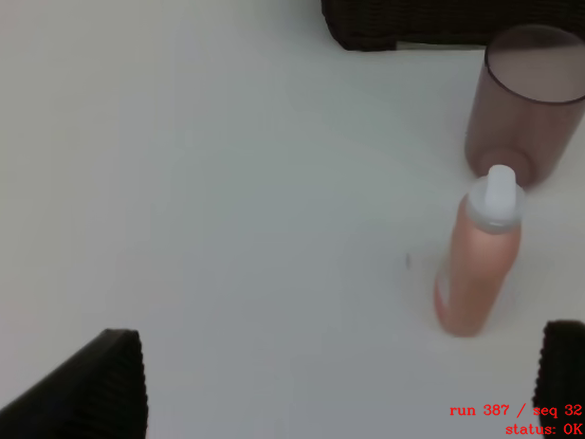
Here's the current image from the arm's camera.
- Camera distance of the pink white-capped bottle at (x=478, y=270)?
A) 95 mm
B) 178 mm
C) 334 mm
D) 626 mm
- C
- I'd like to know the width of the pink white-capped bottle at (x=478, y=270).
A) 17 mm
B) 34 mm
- B
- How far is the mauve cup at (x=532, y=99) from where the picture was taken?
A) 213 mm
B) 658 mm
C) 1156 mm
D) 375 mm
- D
